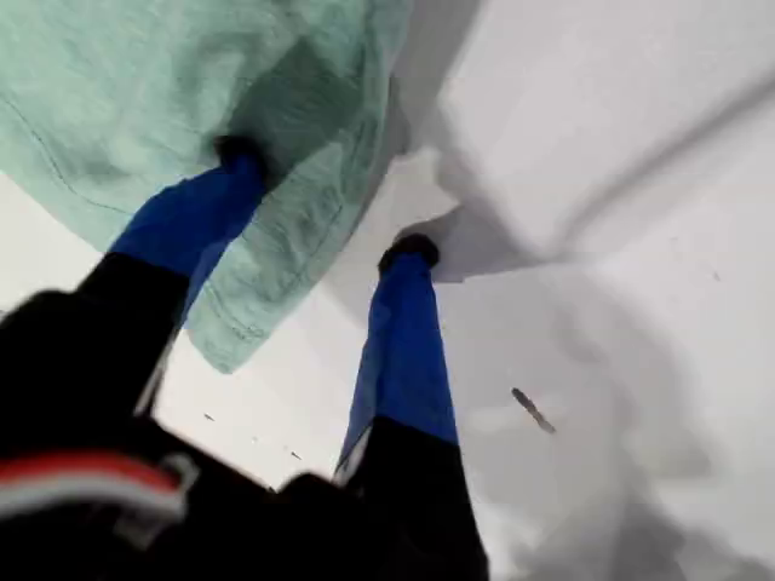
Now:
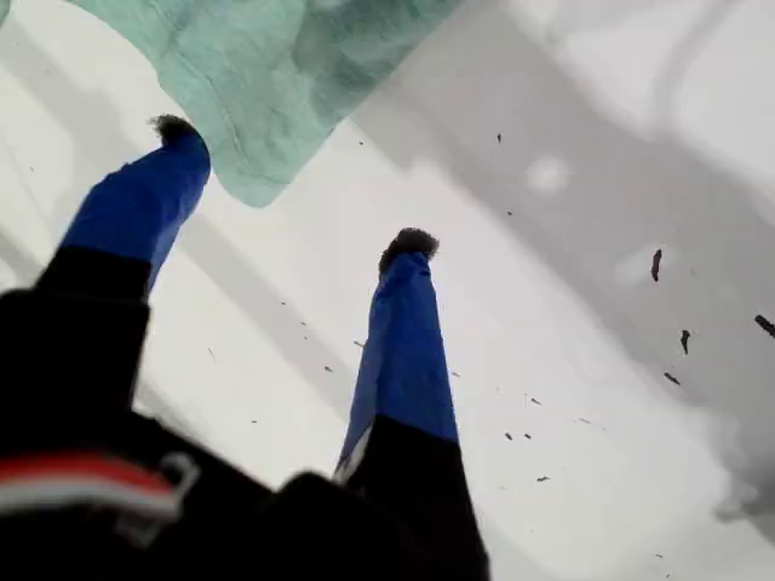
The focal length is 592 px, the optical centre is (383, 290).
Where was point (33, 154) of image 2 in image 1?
out of view
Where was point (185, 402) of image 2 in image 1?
out of view
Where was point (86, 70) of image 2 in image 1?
out of view
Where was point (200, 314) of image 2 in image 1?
out of view
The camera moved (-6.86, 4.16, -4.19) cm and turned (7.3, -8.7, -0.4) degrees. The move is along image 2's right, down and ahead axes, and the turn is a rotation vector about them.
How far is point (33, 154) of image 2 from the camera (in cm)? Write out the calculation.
Match in image 1: out of view, so can't triangulate
Depth ≈ 31.2 cm
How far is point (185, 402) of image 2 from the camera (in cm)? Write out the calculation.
Match in image 1: out of view, so can't triangulate
Depth ≈ 37.3 cm
